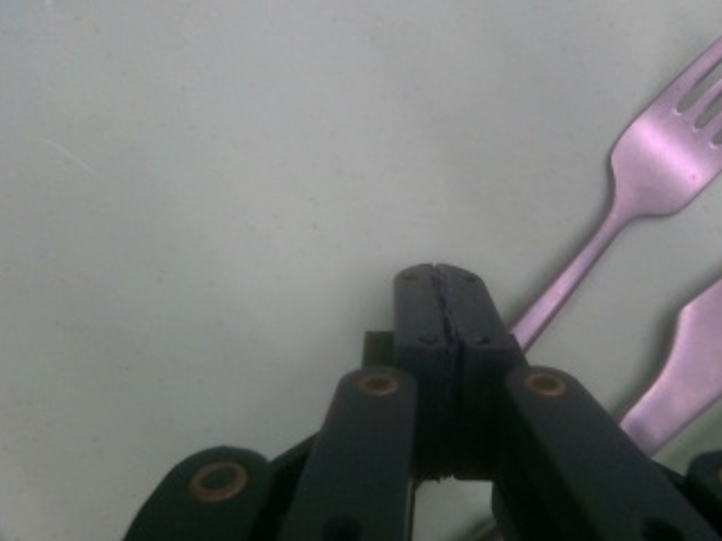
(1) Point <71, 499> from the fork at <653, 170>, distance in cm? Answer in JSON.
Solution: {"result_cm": 15.4}
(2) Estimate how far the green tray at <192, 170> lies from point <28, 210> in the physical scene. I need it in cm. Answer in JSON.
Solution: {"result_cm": 3.8}
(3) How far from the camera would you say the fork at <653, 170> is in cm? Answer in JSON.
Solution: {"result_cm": 11.6}
